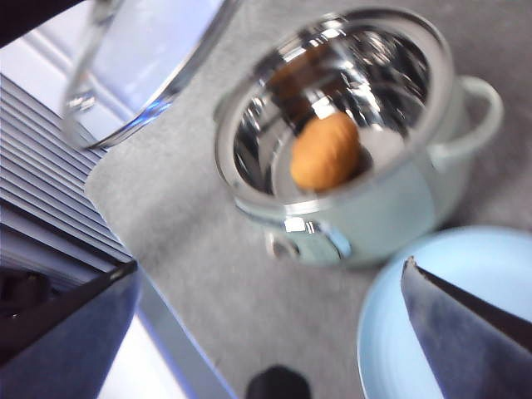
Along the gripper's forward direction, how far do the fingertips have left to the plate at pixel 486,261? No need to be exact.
Roughly 18 cm.
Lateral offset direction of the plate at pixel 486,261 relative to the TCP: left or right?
Right, as far as I can tell.
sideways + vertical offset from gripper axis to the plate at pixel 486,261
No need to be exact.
You'd move 19 cm right and 10 cm down.
